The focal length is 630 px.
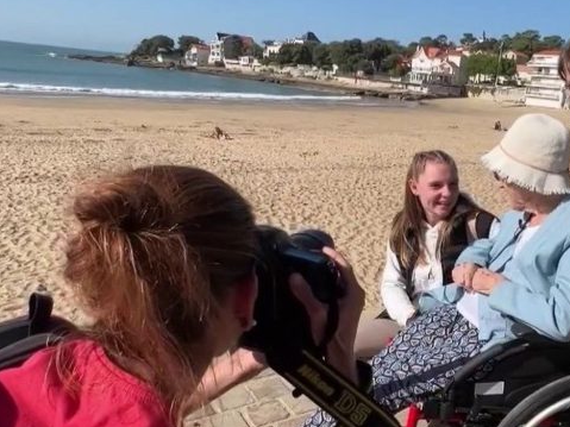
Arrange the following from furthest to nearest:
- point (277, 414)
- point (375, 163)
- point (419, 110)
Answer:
1. point (419, 110)
2. point (375, 163)
3. point (277, 414)

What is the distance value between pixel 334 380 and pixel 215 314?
1.20 ft

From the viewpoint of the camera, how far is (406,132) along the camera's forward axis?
2578 centimetres

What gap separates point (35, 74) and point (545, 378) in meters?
65.0

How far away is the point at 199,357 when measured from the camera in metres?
1.15

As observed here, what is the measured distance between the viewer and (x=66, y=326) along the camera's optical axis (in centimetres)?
117

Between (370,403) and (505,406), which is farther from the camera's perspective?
(505,406)

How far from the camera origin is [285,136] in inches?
818

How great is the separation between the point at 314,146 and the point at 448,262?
49.6ft

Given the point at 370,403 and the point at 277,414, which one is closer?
the point at 370,403

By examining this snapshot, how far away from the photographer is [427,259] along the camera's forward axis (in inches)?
127

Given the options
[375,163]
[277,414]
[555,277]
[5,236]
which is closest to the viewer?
[555,277]

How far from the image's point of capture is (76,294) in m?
1.10

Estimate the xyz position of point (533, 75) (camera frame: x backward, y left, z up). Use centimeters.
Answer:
(-7811, -3105, 1723)

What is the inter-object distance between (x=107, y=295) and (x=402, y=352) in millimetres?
1770

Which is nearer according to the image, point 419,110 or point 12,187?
point 12,187

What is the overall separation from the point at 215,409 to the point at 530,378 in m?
1.75

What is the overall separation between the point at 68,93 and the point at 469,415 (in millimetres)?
40340

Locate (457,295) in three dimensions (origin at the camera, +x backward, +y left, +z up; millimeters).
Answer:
(-2826, -781, -371)

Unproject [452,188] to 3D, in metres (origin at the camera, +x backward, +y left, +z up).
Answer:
(-3.23, -0.87, 0.13)

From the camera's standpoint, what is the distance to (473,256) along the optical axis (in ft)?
9.20

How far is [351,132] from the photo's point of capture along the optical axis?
23.8m

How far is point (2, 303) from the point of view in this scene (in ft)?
18.7
